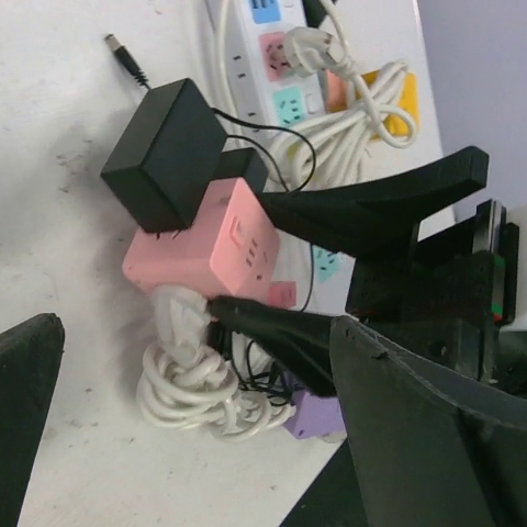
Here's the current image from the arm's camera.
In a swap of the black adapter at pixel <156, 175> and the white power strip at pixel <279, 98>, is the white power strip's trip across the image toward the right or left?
Left
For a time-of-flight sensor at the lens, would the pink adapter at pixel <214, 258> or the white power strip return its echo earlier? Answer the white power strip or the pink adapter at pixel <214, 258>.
The pink adapter
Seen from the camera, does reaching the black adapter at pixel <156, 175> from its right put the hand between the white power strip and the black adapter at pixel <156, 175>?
Yes
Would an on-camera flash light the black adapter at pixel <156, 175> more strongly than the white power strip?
Yes
